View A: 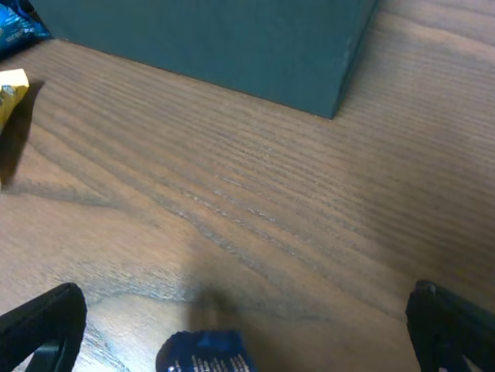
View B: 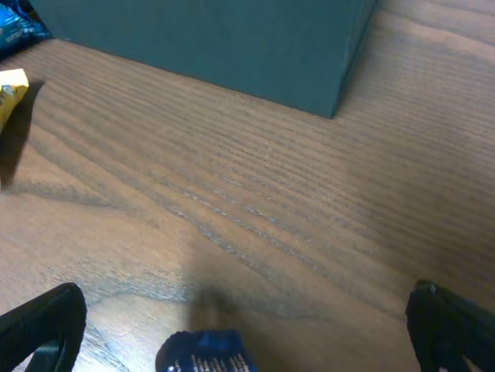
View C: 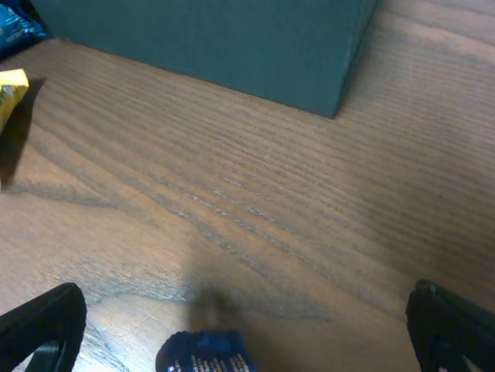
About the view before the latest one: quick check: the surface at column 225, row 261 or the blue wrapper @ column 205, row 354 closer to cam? blue wrapper @ column 205, row 354
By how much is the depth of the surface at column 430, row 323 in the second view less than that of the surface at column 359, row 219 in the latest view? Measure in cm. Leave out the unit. 7.6
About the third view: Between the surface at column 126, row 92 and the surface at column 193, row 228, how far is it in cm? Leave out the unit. 10.3
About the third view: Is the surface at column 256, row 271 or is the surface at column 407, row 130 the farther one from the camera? surface at column 407, row 130
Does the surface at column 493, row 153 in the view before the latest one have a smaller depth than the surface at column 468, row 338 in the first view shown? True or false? False.
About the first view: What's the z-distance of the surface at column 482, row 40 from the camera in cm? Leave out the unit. 21.3
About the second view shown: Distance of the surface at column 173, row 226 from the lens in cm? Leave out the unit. 16.3
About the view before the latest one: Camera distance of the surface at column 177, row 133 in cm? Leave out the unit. 18.9
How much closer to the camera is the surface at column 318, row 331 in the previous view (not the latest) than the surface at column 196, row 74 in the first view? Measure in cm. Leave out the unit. 6.4
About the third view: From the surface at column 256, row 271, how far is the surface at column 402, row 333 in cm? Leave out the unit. 6.5
